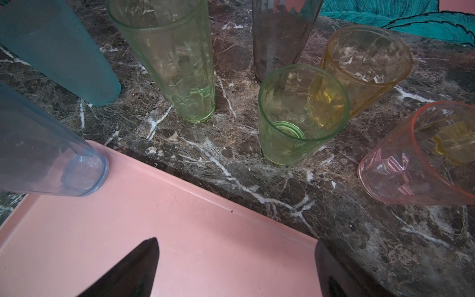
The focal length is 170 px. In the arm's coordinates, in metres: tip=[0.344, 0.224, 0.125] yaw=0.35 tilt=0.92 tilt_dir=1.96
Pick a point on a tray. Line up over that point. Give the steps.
Tray: pixel (230, 253)
Where the gripper would land: (238, 244)
Gap right in the picture ≈ -0.009 m
Gap up in the picture ≈ -0.008 m
Picture right, in the arm's axes = (cos(yaw), sin(yaw)) = (cos(0.35), sin(0.35)) = (0.939, 0.343)
Picture up, in the arm's axes = (-sin(yaw), cos(yaw)) = (-0.343, 0.939)
Move = gap right × picture right + gap up × picture up = -0.009 × (0.939, 0.343) + (-0.008) × (-0.343, 0.939) = (-0.006, -0.011) m
Target = tip + move = (0.344, 0.224) + (-0.006, -0.011) = (0.338, 0.213) m
Distance to move = √((-0.006)² + (-0.011)²) = 0.013 m
Lined up before moving (within 0.02 m)? 0.013 < 0.02, so yes
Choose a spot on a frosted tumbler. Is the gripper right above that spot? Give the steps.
Frosted tumbler: pixel (43, 33)
Where the gripper would land: (238, 244)
Gap right in the picture ≈ -0.199 m
Gap up in the picture ≈ 0.189 m
Picture right, in the arm's axes = (cos(yaw), sin(yaw)) = (cos(0.35), sin(0.35)) = (0.939, 0.343)
Picture up, in the arm's axes = (-sin(yaw), cos(yaw)) = (-0.343, 0.939)
Move = gap right × picture right + gap up × picture up = -0.199 × (0.939, 0.343) + 0.189 × (-0.343, 0.939) = (-0.252, 0.109) m
Target = tip + move = (0.344, 0.224) + (-0.252, 0.109) = (0.092, 0.333) m
Distance to move = √((-0.252)² + 0.109²) = 0.275 m
Lined up (within 0.02 m)? 0.275 ≥ 0.02, so no
